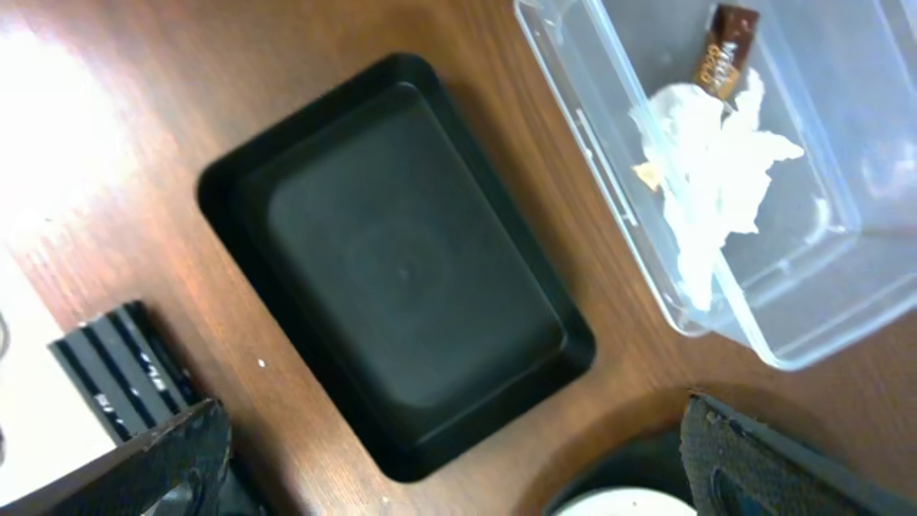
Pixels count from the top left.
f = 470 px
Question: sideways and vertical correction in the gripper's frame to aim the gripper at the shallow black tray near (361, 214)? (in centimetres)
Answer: It's 7.5 cm left and 5.5 cm down.

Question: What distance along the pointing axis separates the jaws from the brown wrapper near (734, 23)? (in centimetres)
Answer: About 33.2 cm.

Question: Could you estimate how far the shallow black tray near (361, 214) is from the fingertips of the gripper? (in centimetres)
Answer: 28.2 cm.

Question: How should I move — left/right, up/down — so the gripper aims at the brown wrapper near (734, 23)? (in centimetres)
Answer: Just 21.3 cm right and 7.9 cm up.

